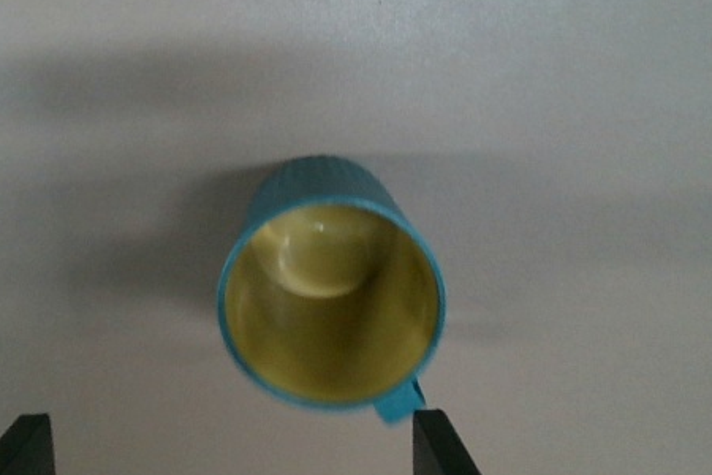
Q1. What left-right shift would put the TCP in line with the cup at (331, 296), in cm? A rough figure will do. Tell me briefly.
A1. For the cup at (331, 296): 4 cm to the right.

